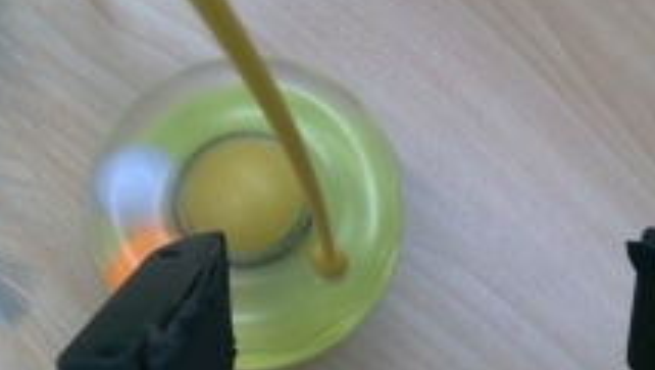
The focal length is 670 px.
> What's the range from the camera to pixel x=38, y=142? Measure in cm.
About 23.5 cm
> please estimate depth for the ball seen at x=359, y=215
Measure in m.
About 0.187 m
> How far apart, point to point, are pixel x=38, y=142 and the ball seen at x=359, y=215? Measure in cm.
About 12.0 cm
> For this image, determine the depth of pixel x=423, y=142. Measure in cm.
About 25.1 cm
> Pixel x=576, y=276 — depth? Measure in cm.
About 24.0 cm
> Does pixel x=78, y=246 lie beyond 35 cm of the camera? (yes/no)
No
